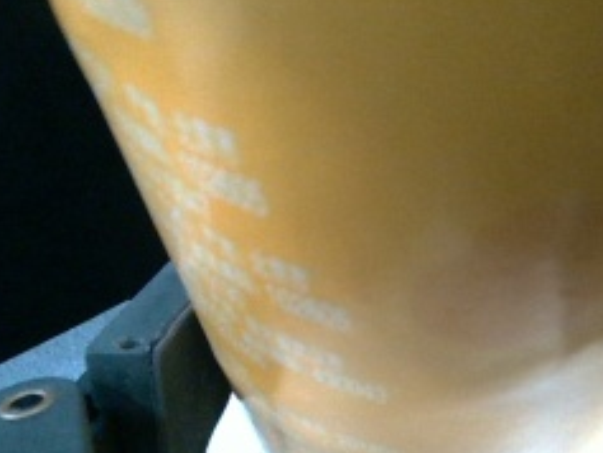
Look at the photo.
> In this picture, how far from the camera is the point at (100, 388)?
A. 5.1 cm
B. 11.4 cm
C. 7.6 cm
C
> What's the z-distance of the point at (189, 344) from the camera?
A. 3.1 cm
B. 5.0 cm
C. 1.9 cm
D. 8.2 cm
D
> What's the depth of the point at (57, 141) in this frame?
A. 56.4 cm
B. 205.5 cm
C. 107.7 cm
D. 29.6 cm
C
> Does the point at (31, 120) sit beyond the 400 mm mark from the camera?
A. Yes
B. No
A
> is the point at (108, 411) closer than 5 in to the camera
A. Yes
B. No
A
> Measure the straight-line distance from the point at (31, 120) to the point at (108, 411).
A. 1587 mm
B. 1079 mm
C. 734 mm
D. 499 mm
B
